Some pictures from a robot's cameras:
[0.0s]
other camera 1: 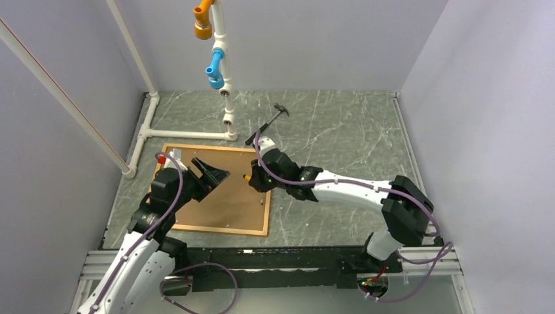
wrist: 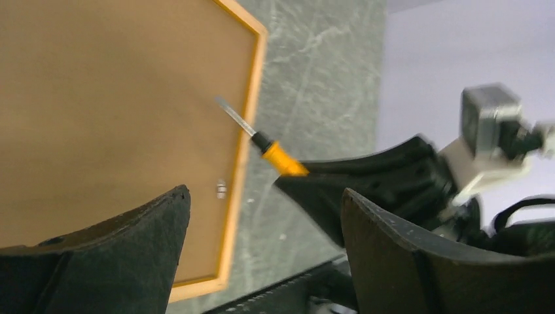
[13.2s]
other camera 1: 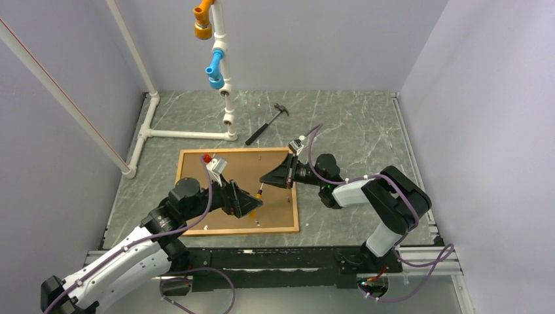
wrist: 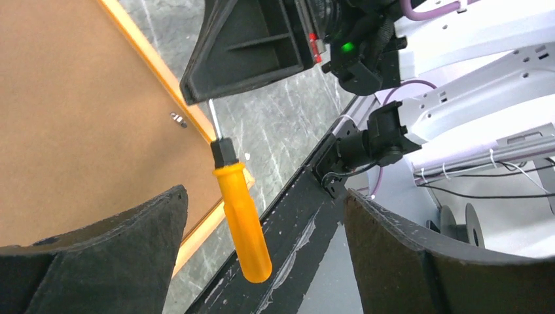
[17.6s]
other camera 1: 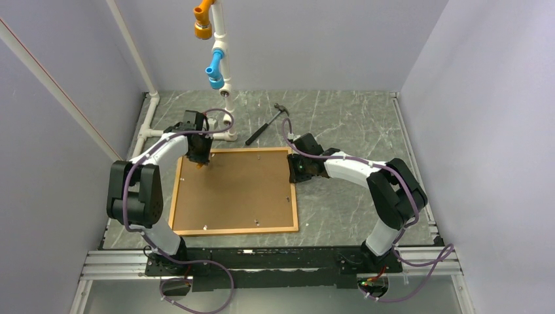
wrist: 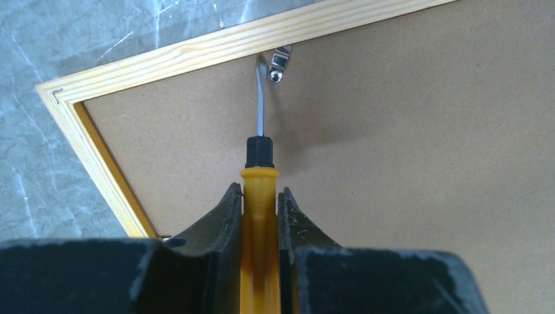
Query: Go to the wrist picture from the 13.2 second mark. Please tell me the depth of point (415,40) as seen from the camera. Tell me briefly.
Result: 275 millimetres from the camera.
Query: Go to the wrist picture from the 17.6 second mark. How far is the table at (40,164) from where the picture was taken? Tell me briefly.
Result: 196 millimetres or so.
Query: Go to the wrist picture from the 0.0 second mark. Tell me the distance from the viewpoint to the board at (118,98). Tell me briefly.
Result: The board at (118,98) sits about 236 millimetres away.
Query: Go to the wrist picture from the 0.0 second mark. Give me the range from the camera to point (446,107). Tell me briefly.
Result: Around 759 millimetres.
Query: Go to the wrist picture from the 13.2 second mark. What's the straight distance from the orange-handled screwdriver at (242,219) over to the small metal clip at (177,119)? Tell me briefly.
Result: About 205 millimetres, straight-line.
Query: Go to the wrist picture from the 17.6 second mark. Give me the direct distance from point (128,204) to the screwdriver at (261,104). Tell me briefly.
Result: ~115 millimetres
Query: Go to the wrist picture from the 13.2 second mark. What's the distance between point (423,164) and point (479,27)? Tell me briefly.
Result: The distance is about 570 millimetres.
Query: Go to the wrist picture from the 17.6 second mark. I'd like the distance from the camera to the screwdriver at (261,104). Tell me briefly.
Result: Estimated at 155 millimetres.
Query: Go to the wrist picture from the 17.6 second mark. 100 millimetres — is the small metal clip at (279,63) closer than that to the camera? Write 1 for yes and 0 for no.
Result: 0
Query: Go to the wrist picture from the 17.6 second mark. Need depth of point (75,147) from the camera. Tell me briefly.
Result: Approximately 172 millimetres.
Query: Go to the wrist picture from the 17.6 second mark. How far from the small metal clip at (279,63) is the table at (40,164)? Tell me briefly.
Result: I get 182 millimetres.
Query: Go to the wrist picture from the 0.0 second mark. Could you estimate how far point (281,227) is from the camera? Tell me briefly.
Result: Roughly 456 millimetres from the viewpoint.
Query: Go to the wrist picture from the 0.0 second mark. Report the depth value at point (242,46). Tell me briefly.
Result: Roughly 349 millimetres from the viewpoint.
